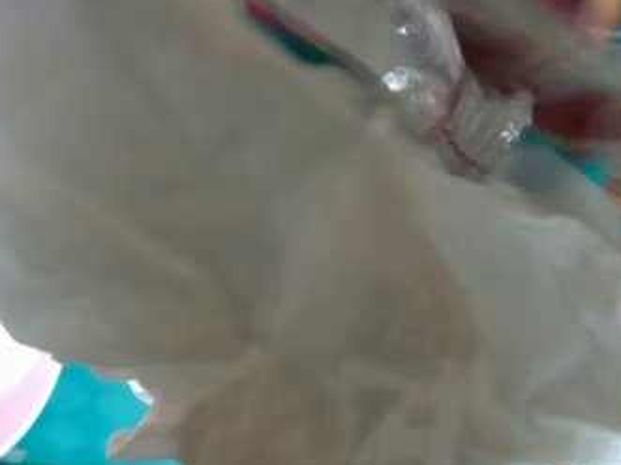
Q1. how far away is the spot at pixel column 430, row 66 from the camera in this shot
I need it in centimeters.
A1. ~11.4 centimeters

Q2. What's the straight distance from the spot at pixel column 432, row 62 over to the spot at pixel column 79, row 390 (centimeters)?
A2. ~13.3 centimeters

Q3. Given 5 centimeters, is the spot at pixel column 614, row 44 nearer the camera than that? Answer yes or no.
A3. no

